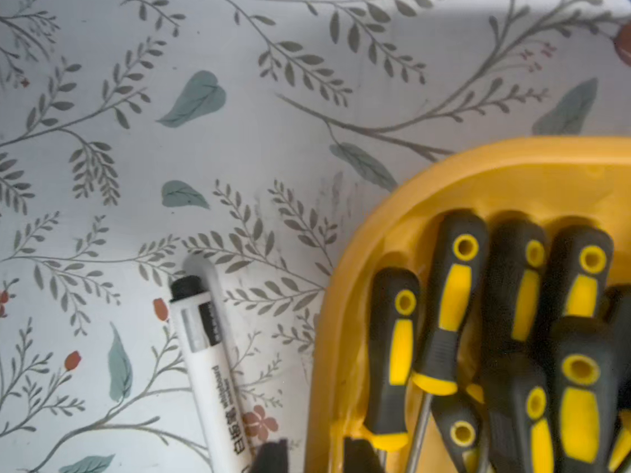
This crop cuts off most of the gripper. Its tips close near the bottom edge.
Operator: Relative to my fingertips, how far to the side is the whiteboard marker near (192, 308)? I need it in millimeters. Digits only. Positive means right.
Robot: -46
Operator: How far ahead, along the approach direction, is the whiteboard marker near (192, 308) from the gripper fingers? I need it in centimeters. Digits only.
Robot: 6.0
